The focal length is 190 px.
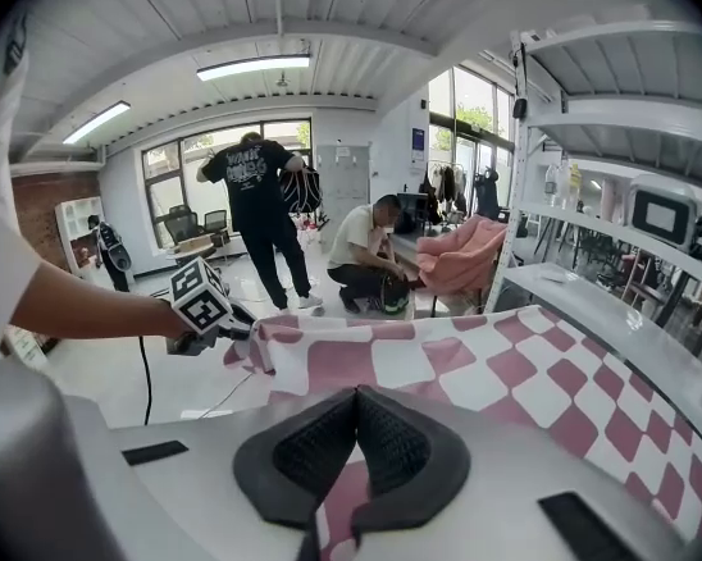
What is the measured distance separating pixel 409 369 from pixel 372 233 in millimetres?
1378

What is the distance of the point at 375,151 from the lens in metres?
3.320

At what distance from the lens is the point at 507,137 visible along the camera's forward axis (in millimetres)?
4041

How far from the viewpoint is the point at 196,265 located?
248mm

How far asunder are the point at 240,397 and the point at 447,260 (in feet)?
5.677

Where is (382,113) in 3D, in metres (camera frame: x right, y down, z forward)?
(0.562, -3.206, 3.024)

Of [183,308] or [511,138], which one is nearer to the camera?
[183,308]

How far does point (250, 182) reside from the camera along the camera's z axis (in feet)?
3.797

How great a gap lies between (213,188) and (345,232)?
3.220 m

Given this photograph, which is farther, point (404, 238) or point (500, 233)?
point (404, 238)

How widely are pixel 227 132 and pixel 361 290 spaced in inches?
151.99

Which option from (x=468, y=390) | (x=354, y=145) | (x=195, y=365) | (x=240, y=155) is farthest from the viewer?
(x=354, y=145)

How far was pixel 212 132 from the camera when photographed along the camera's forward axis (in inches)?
104.15

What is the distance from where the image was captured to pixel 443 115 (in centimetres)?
346.2

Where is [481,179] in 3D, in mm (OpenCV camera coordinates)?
(1997, -1585, 2464)

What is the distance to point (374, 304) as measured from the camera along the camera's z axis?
174.2 centimetres

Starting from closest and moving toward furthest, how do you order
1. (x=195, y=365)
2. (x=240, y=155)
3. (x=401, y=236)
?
1. (x=240, y=155)
2. (x=195, y=365)
3. (x=401, y=236)

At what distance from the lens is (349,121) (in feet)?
9.854

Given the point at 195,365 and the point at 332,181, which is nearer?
the point at 195,365

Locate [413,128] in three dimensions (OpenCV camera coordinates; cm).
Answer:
(124.0, -314.1, 330.0)

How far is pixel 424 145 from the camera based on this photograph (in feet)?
11.464

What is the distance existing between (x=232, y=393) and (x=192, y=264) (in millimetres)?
1224

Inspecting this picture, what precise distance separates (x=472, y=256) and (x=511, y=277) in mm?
509
